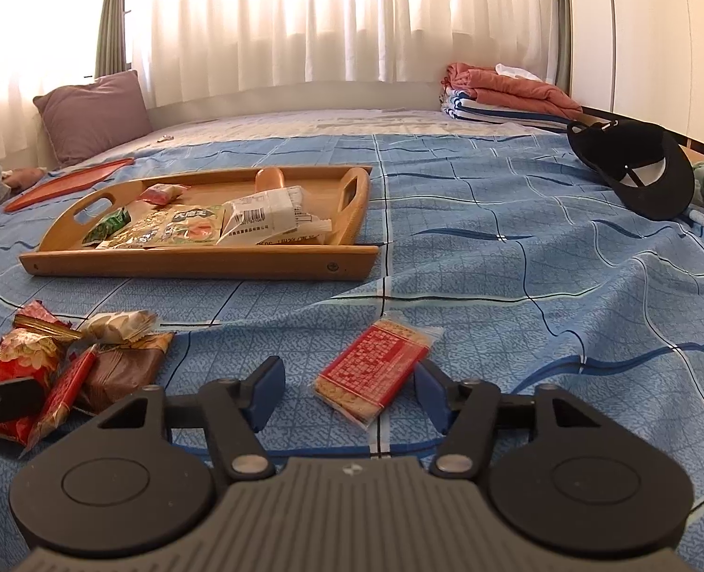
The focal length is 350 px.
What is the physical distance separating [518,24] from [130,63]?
2071mm

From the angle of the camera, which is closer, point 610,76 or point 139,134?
point 610,76

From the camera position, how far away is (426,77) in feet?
4.722

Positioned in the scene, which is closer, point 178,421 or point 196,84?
point 178,421

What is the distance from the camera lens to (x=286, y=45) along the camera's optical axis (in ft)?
4.479

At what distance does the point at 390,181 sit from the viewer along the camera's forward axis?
448 mm

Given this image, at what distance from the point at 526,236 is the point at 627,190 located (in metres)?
0.306

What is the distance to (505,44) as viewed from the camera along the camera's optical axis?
4.305 ft

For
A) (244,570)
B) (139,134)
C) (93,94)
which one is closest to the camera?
(244,570)

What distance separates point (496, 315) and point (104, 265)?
0.315 m

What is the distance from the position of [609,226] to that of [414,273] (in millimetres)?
256

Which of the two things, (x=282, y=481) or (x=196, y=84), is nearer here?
(x=282, y=481)

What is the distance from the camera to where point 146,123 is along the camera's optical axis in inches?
58.33

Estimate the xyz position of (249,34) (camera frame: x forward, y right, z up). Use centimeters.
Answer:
(132.9, -50.1, 121.8)

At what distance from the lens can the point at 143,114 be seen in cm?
144.0

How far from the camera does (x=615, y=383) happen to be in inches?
5.63

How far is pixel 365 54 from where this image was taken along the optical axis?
137.2 cm

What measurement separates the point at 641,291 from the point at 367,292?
0.199m

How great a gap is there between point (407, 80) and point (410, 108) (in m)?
0.147

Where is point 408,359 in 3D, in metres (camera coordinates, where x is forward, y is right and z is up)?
(0.172, 0.028, -0.037)

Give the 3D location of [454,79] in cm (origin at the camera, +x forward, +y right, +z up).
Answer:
(134.2, 46.2, 93.5)

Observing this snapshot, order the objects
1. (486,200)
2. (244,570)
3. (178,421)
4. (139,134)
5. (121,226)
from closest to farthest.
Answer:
(244,570), (178,421), (121,226), (486,200), (139,134)

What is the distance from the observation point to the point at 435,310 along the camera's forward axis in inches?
8.33
